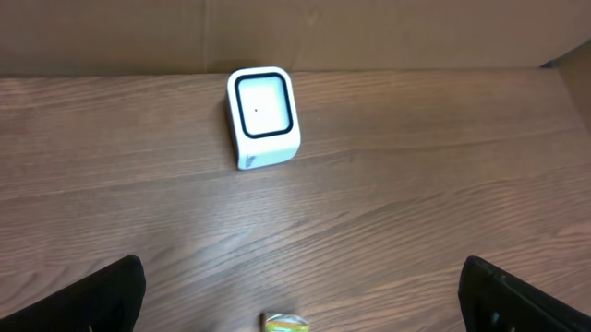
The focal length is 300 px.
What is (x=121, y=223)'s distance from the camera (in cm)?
38.1

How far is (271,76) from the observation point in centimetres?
40.8

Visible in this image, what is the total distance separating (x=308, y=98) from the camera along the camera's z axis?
0.523 meters

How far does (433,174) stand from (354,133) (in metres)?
0.170

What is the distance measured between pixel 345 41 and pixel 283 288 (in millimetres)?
393

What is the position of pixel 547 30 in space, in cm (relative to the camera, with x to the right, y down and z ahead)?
(49.4, -27.0, 58.6)

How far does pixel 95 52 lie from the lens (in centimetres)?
40.4

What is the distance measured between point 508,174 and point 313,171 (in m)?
0.423

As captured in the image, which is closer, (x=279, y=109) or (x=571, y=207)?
(x=279, y=109)

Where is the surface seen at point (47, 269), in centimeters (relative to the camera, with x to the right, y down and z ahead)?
(-29.1, 11.9, 34.6)

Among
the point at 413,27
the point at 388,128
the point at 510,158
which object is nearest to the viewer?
the point at 413,27

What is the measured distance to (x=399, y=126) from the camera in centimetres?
56.1

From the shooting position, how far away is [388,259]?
0.473 meters

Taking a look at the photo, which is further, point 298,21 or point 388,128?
point 388,128

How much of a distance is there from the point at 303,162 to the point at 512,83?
1.887 feet

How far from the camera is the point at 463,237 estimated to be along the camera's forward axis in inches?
20.75

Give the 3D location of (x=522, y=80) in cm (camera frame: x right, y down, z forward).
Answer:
(54.2, -20.9, 71.3)

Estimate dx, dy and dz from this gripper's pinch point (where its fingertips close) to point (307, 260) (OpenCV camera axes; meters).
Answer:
(0.017, 0.102, 0.341)

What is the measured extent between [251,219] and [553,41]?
28.72 inches

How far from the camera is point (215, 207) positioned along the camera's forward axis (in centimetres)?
42.2

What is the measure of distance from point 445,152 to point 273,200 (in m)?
0.353

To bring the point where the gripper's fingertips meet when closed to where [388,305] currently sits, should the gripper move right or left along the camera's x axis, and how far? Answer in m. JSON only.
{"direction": "right", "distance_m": 0.139}

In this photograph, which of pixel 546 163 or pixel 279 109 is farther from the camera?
pixel 546 163

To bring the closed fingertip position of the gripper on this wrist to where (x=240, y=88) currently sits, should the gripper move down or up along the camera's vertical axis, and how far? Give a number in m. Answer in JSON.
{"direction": "up", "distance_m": 0.137}

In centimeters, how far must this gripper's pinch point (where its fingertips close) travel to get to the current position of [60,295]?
6.0

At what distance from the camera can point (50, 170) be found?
377mm

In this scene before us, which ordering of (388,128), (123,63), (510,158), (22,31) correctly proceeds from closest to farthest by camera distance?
(22,31) < (123,63) < (388,128) < (510,158)
